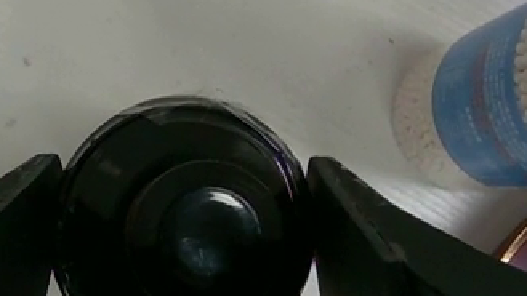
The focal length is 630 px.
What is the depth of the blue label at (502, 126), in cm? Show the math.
Actual size ≈ 5.0 cm
Edge pixels: (481, 28), (515, 186)
Size in the image = √((515 - 481)² + (186 - 28)²) = 162 px
Distance from the camera = focal length · actual size / size in the image = 630 · 5.0 / 162 = 19.4 cm
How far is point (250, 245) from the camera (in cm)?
12.1
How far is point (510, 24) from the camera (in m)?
0.177
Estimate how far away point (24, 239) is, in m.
0.119
